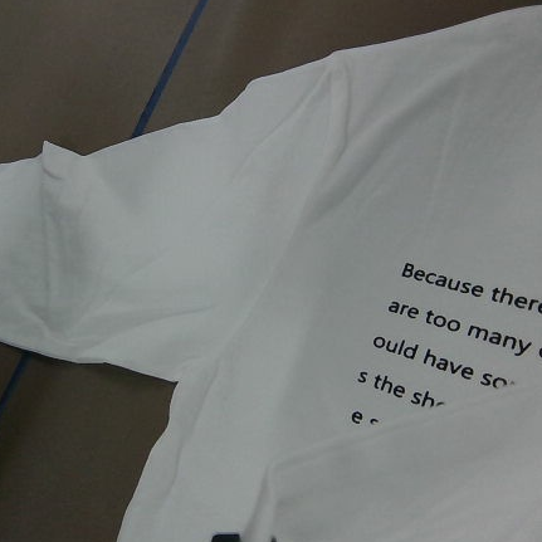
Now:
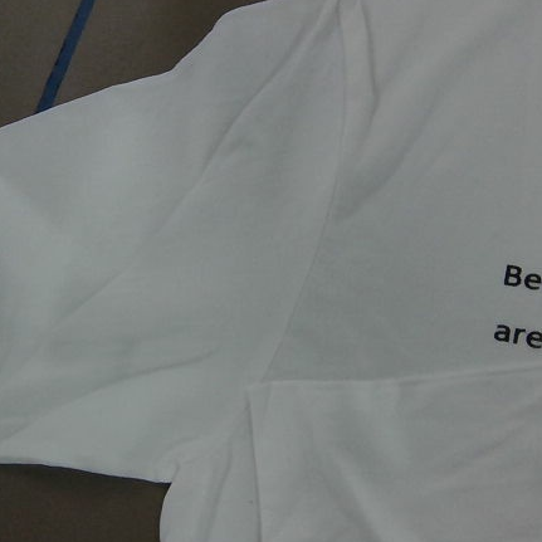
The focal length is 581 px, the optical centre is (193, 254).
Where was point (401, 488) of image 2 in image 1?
[314, 397]
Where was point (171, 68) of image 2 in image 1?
[217, 114]
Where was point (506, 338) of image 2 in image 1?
[395, 310]
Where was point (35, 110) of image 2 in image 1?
[131, 135]
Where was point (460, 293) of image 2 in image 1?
[372, 279]
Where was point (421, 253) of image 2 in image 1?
[354, 251]
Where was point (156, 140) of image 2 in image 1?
[202, 162]
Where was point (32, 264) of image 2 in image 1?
[116, 240]
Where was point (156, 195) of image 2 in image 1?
[197, 200]
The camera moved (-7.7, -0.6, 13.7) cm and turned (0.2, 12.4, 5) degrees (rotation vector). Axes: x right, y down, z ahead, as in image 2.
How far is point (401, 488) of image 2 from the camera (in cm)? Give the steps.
In image 1: (314, 397)
Lens distortion: small
Without the rotation = (314, 397) rotated by (-0.2, -12.4, -5) degrees = (199, 390)
Parallax in x = 199 - 401 = -202 px
Pixels from centre = 199 - 193 = 6 px
Depth = (focal length * move right - pixels from centre * move ahead) / parallax = (581 * (-7.7) - 6 * 13.7) / (-202) = (-4473.7 - 82.2) / (-202) = -4555.9 / (-202) = 22.6 cm
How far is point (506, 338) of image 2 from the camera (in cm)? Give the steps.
In image 1: (395, 310)
Lens distortion: small
Without the rotation = (395, 310) rotated by (-0.2, -12.4, -5) degrees = (266, 298)
Parallax in x = 266 - 506 = -240 px
Pixels from centre = 266 - 193 = 73 px
Depth = (focal length * move right - pixels from centre * move ahead) / parallax = (581 * (-7.7) - 73 * 13.7) / (-240) = (-4473.7 - 1000.1) / (-240) = -5473.8 / (-240) = 22.8 cm
